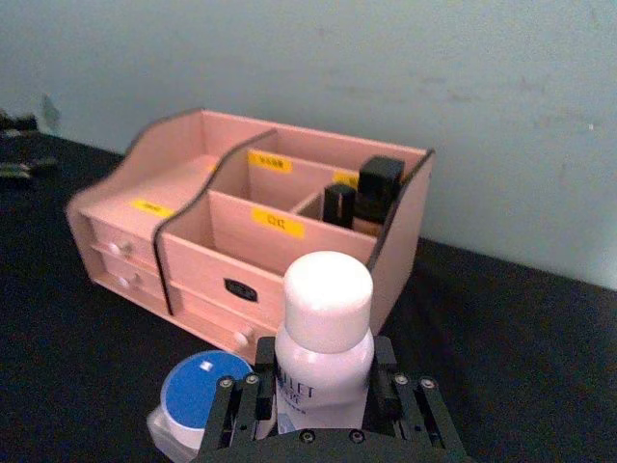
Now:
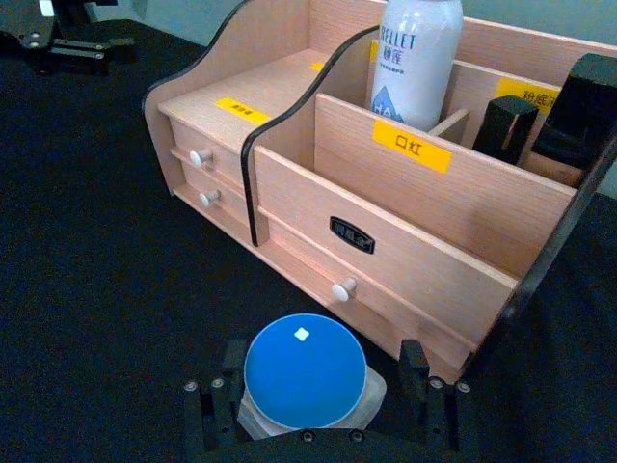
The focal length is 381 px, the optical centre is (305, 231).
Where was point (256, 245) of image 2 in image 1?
[172, 314]
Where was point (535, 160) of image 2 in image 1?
[357, 223]
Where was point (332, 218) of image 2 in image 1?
[226, 280]
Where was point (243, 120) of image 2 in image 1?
[153, 214]
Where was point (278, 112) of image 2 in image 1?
[181, 206]
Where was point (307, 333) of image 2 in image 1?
[210, 364]
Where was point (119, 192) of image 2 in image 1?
[41, 287]
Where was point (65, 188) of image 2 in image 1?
out of view
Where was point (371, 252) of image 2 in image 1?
[256, 300]
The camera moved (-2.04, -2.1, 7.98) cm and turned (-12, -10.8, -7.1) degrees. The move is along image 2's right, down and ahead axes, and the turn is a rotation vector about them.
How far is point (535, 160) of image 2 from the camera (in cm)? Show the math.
Match in image 1: (357, 223)
Lens distortion: small
Without the rotation = (357, 223) rotated by (12, 10.8, 7.1) degrees = (441, 151)
Shift in x = 441 − 535 = -94 px
Pixels from centre = 441 − 305 = 136 px
Depth = (focal length × move right − pixels from centre × move ahead) / shift = (381 × (-2.04) − 136 × 7.98) / (-94) = (-777.24 − 1085.28) / (-94) = -1862.52 / (-94) = 19.8 cm
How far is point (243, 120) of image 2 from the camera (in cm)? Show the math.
Match in image 1: (153, 214)
Lens distortion: small
Without the rotation = (153, 214) rotated by (12, 10.8, 7.1) degrees = (236, 121)
Shift in x = 236 − 243 = -7 px, too small to triangulate
Depth ≈ 27.0 cm
